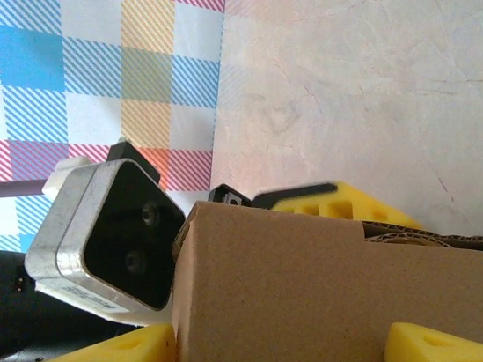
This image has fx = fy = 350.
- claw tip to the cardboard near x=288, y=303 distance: 1 cm
